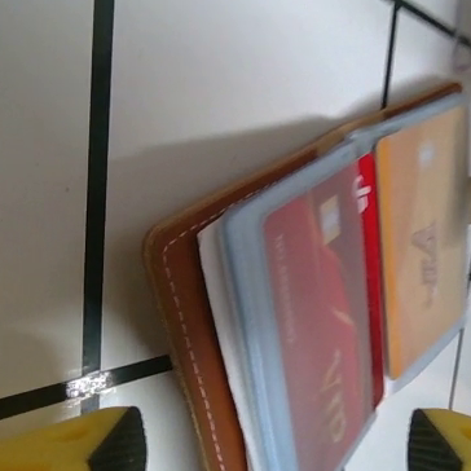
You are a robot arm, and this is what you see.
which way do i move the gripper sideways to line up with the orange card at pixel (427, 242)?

Right.

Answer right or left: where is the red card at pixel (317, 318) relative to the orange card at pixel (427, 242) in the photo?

Left.

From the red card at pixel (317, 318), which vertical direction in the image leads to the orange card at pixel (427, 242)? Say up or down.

Up.

